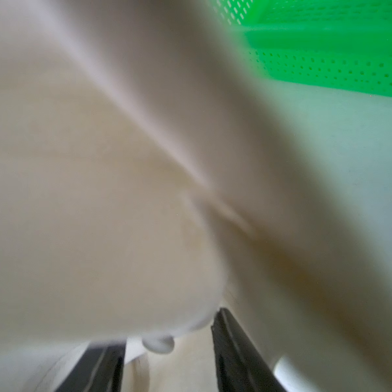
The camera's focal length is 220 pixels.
1. How far away along the pointing direction is the basket at <359, 67> from the gripper fingertips in millimeters? No need to be exact. Say it as you would aloud.
One hundred twenty-one millimetres
2. How far is the basket at <359, 67> from the tool's pointing line, up or down, in the wrist camera image in millimeters? No need to be exact. Say it as you would aloud.
Ninety-three millimetres up
3. What's the lateral misalignment of the basket at <359, 67> relative to the jaws in millimeters? No need to be exact. Say it as you would aloud.
One hundred forty millimetres right
